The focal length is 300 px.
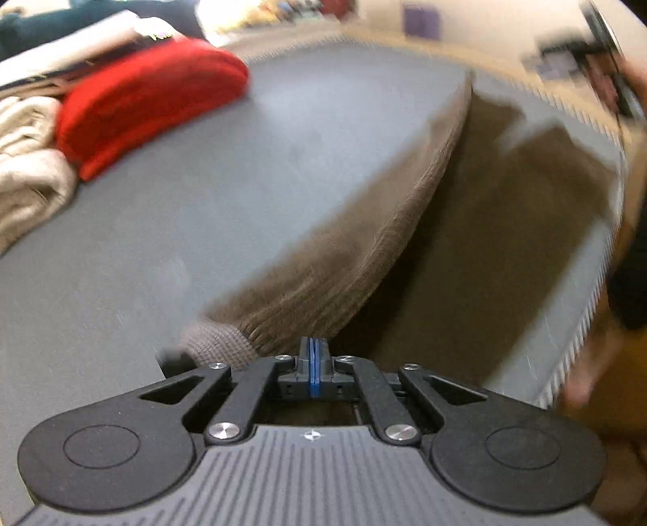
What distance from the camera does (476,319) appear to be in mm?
276

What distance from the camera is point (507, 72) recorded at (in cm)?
81.5

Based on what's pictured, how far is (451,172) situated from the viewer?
0.43 m

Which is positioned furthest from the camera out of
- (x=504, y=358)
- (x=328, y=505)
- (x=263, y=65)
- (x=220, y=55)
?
(x=263, y=65)

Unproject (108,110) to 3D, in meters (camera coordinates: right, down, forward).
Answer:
(-0.522, -0.405, 0.544)

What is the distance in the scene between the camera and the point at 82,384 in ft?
0.93

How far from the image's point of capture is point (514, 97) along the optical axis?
2.281ft

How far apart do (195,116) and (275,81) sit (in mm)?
341

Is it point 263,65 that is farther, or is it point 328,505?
point 263,65

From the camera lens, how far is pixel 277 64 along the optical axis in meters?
1.08

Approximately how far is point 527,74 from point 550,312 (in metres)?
1.43

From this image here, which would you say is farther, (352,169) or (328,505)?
(352,169)

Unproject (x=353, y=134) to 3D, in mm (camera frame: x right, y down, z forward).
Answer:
(77, -278, 564)

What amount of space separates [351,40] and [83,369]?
72.36 inches

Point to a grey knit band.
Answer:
(218, 344)

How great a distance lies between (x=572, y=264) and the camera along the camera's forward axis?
29.4 cm

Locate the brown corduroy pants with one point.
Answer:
(344, 251)

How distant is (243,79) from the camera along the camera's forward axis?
745mm

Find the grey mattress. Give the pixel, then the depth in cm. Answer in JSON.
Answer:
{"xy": [161, 242], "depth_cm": 42.9}

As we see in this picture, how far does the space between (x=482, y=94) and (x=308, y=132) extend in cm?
58.3
